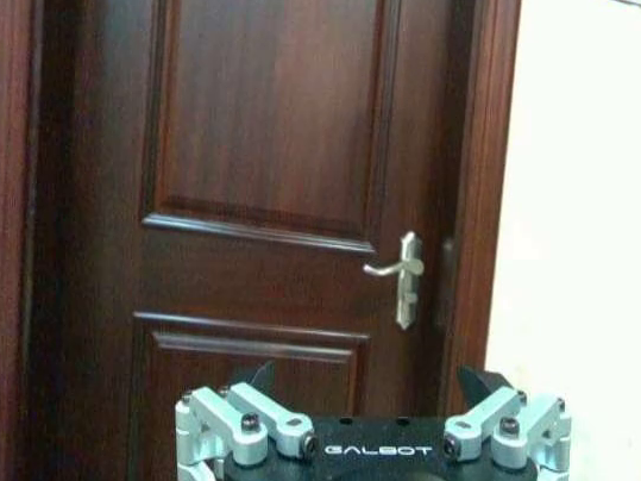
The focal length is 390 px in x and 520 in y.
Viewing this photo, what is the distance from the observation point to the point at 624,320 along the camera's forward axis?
727mm

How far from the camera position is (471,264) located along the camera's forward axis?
676 millimetres

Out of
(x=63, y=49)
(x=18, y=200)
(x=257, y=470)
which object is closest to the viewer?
(x=257, y=470)

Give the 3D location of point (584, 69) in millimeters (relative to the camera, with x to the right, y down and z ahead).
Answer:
(499, -242, 700)

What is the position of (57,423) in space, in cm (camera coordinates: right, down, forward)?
(-45.6, 23.8, 70.5)

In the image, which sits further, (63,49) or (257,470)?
(63,49)

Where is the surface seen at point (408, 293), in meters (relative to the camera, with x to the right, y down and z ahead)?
(0.175, 0.078, 0.760)

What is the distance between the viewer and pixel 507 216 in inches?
27.41

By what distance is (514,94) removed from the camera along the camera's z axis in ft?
2.260

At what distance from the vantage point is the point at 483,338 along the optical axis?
67.6 cm

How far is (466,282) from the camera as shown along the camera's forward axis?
0.677 meters

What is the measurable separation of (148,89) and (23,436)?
0.457 m

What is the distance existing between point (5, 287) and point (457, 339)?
27.87 inches

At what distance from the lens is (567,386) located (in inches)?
28.22

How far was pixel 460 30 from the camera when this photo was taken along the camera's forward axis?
28.67 inches

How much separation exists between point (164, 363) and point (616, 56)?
95.3 centimetres

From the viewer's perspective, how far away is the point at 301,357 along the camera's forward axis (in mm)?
760

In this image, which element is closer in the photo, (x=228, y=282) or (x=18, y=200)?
(x=18, y=200)

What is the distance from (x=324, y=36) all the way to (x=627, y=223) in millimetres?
652

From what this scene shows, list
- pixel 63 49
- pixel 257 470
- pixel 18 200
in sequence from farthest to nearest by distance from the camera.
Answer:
pixel 63 49
pixel 18 200
pixel 257 470

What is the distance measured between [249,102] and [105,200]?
28.3 centimetres

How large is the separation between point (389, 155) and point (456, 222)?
0.165m

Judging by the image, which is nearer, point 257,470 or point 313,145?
point 257,470
